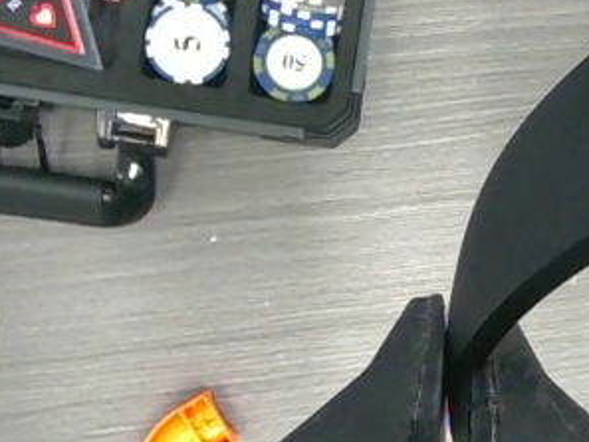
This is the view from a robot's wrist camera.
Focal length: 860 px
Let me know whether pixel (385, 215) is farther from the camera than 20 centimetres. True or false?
true
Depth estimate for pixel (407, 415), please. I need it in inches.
3.6 inches
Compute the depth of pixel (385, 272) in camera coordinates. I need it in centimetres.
48.4 centimetres
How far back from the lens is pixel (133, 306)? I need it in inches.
19.3 inches
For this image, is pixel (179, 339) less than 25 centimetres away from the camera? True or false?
false
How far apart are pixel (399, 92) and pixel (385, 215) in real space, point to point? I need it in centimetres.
7.0 centimetres
